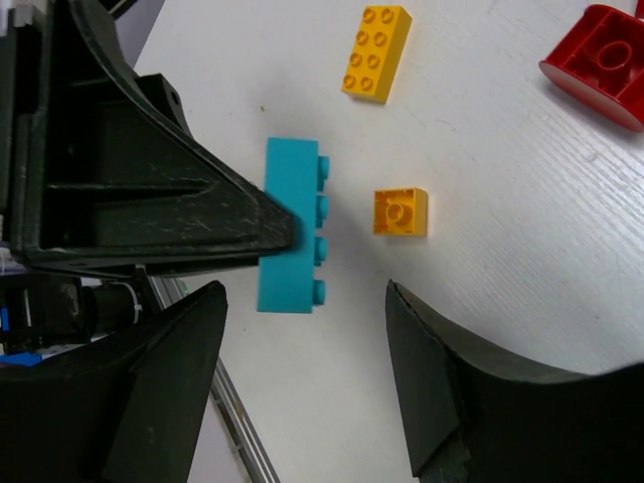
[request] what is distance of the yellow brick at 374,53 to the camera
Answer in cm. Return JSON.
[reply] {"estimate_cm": 28.2}
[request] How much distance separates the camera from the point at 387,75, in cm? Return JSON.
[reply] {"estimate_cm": 29.0}
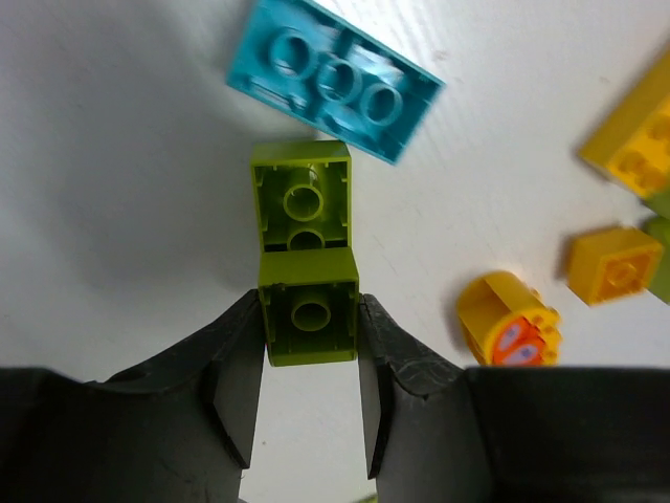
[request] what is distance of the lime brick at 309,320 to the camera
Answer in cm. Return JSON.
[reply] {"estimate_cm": 13.9}
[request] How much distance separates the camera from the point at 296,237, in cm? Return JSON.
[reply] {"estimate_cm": 14.5}
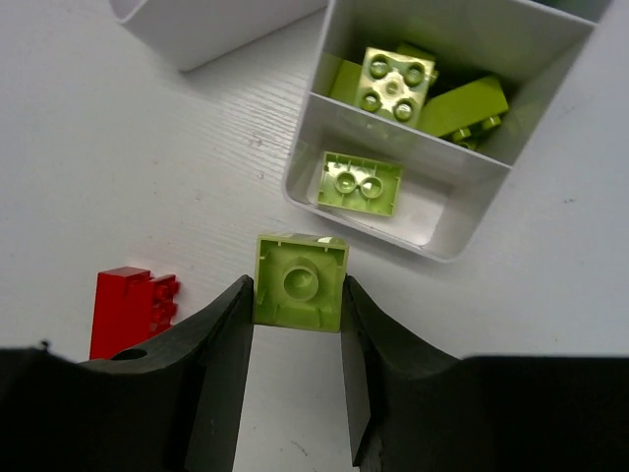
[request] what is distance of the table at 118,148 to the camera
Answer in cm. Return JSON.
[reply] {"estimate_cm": 27.2}
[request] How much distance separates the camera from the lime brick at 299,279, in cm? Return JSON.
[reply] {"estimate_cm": 14.0}
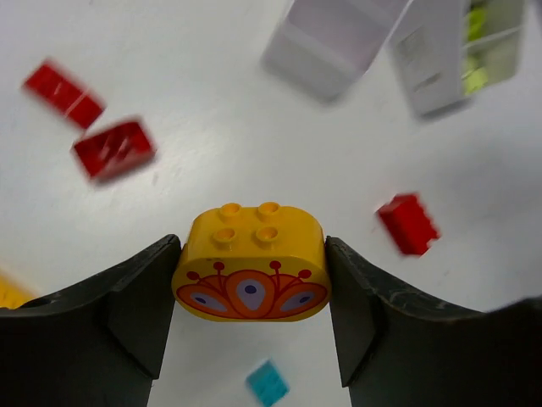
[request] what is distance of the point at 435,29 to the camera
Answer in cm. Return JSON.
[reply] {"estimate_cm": 34.6}
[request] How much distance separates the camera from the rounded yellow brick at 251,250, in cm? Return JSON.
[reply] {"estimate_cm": 11.9}
